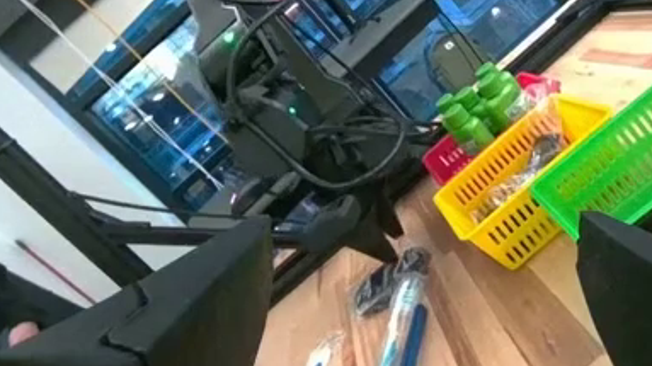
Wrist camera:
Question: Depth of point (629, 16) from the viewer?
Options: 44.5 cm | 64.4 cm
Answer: 64.4 cm

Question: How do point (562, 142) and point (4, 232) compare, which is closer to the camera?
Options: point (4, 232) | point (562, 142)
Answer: point (562, 142)

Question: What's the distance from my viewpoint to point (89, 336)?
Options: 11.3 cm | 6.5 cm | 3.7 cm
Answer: 6.5 cm

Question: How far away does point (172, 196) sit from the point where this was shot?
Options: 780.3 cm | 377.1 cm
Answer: 377.1 cm

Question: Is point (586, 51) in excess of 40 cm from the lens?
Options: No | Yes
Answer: Yes

